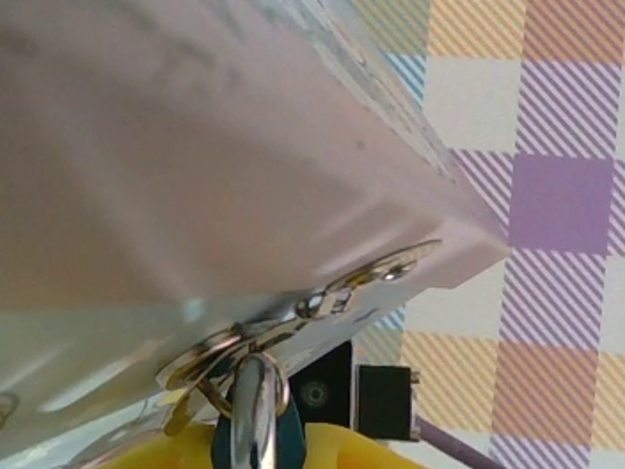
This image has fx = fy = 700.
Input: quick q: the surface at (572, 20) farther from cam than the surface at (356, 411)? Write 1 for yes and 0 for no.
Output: 1
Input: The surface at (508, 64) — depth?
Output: 67 centimetres
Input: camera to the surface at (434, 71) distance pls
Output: 68 centimetres
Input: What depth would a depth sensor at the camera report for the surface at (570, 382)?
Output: 67 centimetres
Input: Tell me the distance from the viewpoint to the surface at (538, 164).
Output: 67 centimetres
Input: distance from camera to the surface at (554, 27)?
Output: 67 centimetres
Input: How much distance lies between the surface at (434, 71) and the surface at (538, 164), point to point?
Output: 13 centimetres
